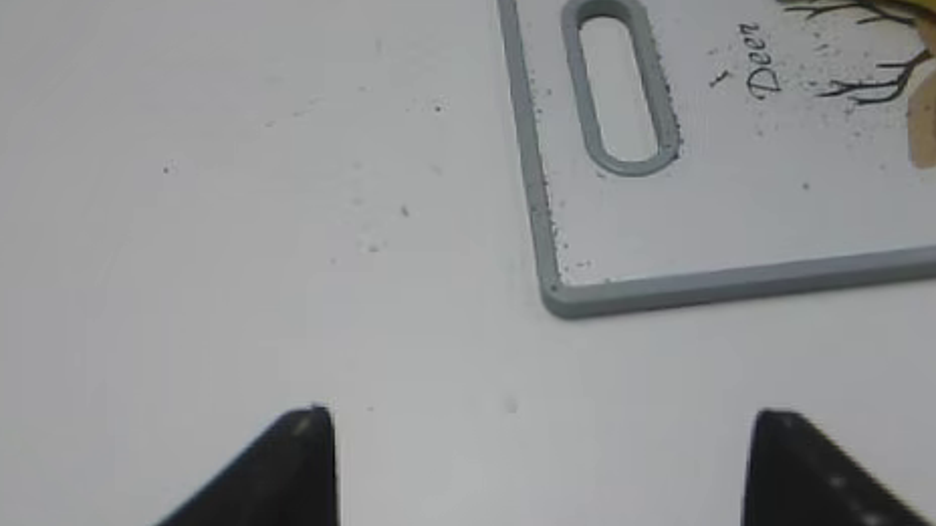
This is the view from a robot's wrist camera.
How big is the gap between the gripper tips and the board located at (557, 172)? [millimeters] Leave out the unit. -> 292
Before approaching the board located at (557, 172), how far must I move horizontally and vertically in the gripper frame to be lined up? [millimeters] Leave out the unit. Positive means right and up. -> 10, -50
